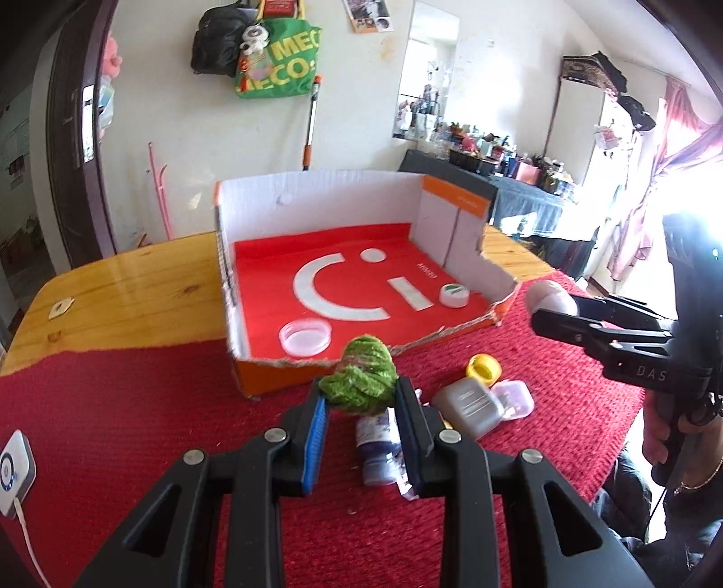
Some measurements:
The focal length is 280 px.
I wonder if the point at (341, 202) is further away from the camera than the point at (315, 164).

nope

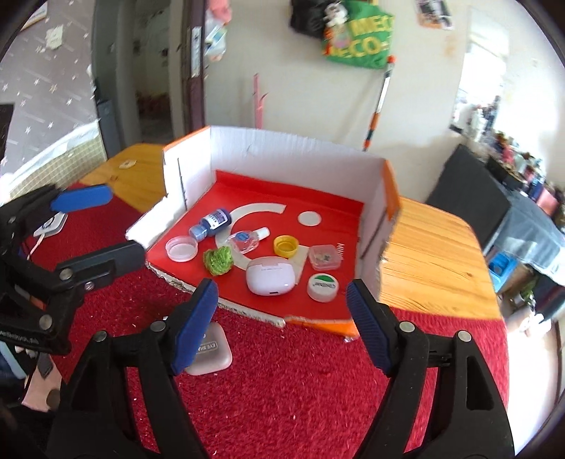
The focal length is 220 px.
I wonder if the point at (137, 283) is further away from the camera than the point at (446, 182).

nope

